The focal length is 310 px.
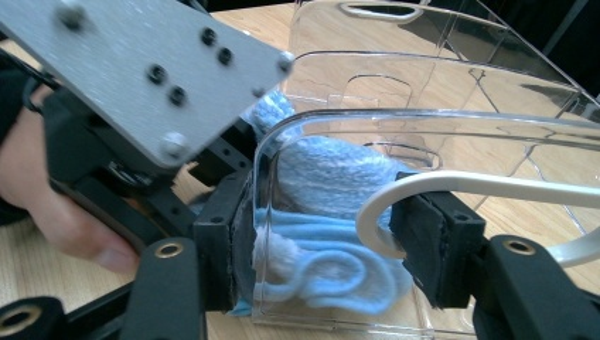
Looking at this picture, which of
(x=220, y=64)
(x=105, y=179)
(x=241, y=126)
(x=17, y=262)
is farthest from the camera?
(x=17, y=262)

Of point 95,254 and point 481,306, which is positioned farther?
point 95,254

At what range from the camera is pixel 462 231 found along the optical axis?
0.068 meters

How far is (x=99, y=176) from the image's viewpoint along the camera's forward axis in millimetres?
113

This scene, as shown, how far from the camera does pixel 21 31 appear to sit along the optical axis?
0.209 feet

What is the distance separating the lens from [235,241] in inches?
2.79

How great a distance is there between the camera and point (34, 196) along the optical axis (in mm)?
121

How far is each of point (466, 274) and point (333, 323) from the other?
12.4 centimetres

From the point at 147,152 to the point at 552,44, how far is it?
7.485 feet

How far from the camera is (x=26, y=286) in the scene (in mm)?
171

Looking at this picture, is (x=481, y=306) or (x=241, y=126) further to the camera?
(x=241, y=126)

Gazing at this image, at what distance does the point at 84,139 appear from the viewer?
10.7cm

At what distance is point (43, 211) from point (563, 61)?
2.292 m

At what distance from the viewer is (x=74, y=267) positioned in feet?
0.594

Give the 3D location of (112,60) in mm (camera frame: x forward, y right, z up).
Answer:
(72, -44, 26)

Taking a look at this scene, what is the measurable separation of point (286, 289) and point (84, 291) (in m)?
0.119

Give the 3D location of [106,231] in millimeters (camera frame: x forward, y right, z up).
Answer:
(127, -80, -26)

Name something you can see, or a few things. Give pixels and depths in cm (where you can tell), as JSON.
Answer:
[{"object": "clear plastic organizer", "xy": [452, 85]}, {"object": "socks", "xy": [326, 276], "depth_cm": 14.5}]
